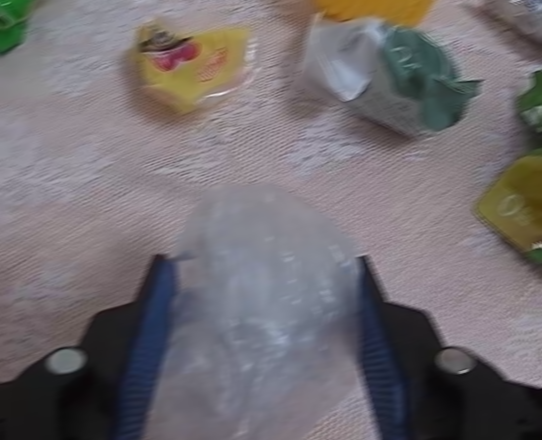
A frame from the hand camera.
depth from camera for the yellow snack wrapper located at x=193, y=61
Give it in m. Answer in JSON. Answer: {"value_m": 0.216}
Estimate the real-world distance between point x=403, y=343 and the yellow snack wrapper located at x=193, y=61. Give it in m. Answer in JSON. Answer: {"value_m": 0.172}
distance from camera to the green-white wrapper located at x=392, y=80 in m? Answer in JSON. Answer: {"value_m": 0.205}
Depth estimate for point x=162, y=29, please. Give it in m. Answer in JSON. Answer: {"value_m": 0.220}
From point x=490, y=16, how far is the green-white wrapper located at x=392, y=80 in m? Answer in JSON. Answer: {"value_m": 0.134}
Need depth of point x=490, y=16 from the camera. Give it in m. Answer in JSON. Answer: {"value_m": 0.273}
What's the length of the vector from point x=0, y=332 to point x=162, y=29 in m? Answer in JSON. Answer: {"value_m": 0.165}
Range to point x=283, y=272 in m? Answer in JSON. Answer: {"value_m": 0.117}
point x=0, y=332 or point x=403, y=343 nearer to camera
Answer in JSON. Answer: {"value": "point x=403, y=343"}
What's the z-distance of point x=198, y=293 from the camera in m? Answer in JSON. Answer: {"value_m": 0.115}
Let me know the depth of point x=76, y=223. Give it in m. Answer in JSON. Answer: {"value_m": 0.211}
